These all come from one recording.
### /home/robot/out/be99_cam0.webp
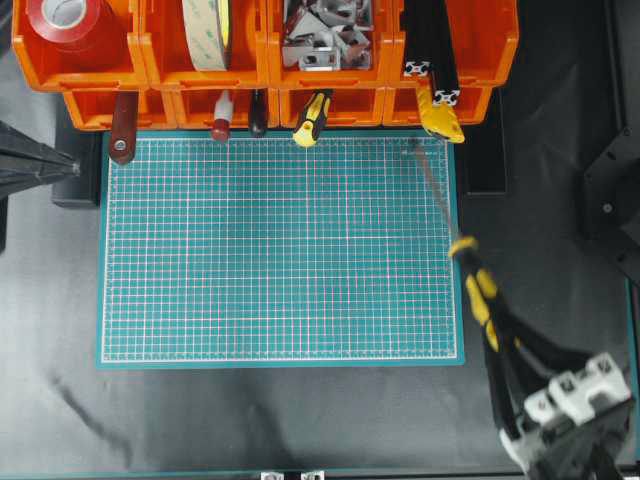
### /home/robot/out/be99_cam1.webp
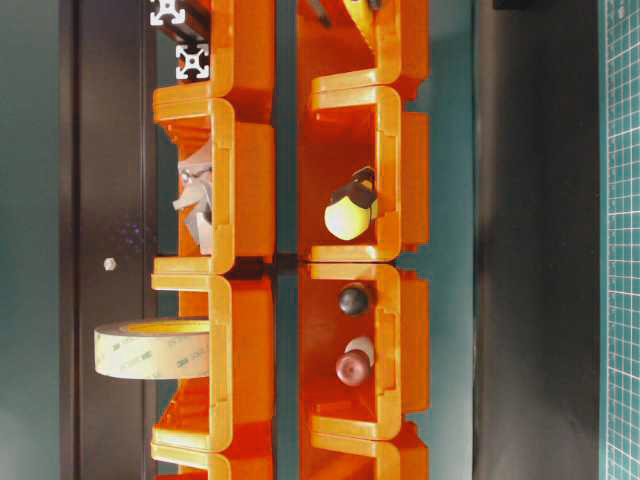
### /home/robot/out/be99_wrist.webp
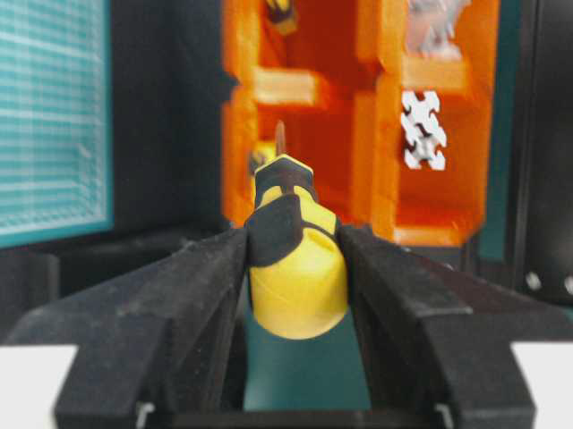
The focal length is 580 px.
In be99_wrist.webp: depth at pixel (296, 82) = 39.4 centimetres
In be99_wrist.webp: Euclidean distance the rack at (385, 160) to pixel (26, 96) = 25.0 centimetres
